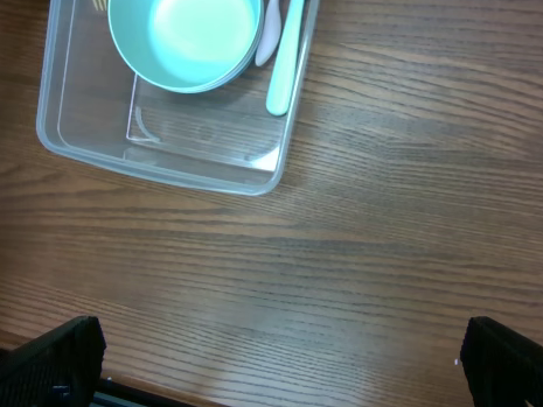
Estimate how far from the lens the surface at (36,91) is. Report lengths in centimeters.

Approximately 38.3 centimeters

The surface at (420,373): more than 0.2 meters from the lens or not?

Yes

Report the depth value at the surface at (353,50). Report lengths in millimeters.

Approximately 326 millimeters

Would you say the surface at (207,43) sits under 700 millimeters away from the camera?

Yes

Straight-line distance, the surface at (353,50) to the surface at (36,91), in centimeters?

Approximately 31.4 centimeters

